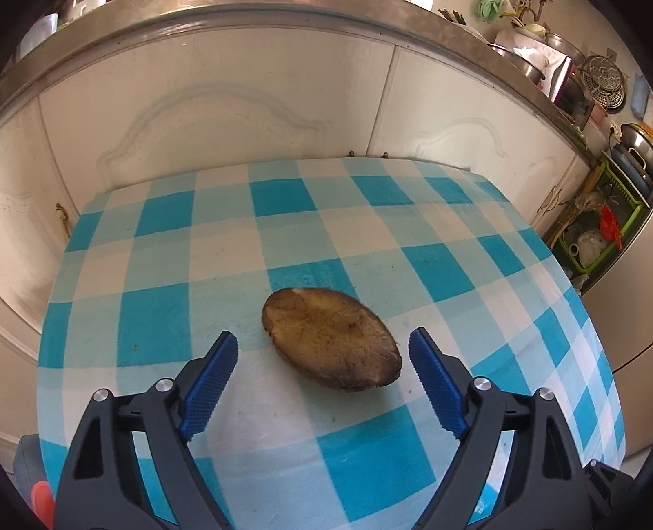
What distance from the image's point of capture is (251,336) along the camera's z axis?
0.460 feet

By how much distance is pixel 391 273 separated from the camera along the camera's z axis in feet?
0.62

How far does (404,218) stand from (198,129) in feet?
0.76

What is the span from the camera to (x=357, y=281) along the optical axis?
179 millimetres

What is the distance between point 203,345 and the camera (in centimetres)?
13.1

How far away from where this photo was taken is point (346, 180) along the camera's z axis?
263 mm

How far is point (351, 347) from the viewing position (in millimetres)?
116

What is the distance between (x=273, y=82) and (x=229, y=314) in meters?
0.22

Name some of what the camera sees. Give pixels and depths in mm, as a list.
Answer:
- cabinet (229,118): 215 mm
- checked cloth (163,265): 160 mm
- husk (332,338): 119 mm

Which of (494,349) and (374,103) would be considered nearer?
(494,349)

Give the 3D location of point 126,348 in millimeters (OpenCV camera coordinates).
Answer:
(-124, 52, 116)

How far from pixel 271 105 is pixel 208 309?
0.690 ft

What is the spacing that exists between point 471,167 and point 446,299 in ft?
1.14

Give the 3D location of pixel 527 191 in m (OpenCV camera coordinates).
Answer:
(0.587, -0.216, 0.514)

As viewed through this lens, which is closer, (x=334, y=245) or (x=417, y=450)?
(x=417, y=450)

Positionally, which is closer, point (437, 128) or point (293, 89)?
point (293, 89)

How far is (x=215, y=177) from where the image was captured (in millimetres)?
237

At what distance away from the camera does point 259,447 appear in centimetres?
10.1
